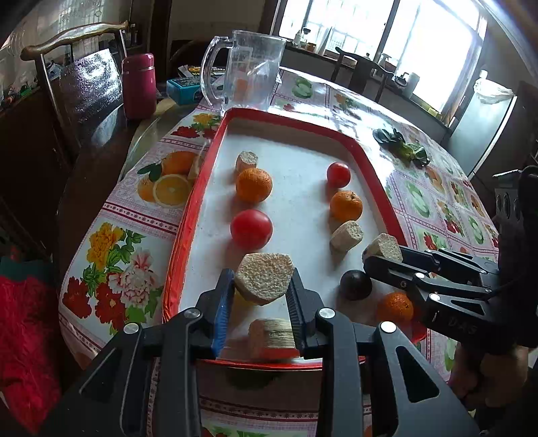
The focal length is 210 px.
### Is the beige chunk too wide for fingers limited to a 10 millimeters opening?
Yes

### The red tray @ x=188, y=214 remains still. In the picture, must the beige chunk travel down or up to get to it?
Up

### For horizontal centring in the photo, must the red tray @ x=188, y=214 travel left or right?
Right

